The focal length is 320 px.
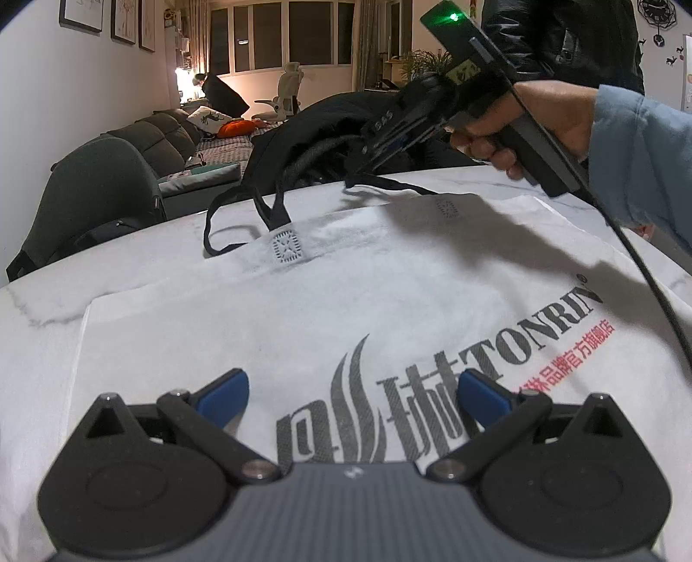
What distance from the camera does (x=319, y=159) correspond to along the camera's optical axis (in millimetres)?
615

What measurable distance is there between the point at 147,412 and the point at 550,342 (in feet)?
0.659

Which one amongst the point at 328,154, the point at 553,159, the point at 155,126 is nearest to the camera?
the point at 553,159

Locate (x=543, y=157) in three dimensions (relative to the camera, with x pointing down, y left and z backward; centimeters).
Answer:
(-10.7, -14.4, -19.8)

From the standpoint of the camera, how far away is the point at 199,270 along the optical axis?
0.702 ft

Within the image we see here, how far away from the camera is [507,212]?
0.307 m

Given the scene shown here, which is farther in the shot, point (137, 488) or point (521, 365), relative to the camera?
point (521, 365)

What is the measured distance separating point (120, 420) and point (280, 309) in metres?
0.132

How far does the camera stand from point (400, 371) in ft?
0.508

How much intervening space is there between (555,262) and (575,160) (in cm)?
9.0

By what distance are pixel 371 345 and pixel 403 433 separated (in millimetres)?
54

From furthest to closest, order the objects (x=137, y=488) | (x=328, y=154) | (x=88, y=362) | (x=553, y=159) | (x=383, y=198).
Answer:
(x=328, y=154), (x=383, y=198), (x=553, y=159), (x=88, y=362), (x=137, y=488)

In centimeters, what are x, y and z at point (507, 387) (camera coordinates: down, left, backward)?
(4.5, -7.6, -14.5)

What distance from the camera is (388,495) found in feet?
0.164

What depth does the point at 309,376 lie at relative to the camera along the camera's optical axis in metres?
0.152

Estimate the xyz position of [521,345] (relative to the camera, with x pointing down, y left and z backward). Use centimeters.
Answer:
(2.7, -9.6, -16.6)

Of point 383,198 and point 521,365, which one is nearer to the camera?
point 521,365

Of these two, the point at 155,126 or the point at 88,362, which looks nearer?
the point at 88,362

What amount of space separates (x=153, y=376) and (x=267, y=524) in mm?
141

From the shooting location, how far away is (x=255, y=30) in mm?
3115

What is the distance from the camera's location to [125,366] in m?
0.151

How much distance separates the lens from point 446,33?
16.4 centimetres

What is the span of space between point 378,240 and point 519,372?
0.458ft
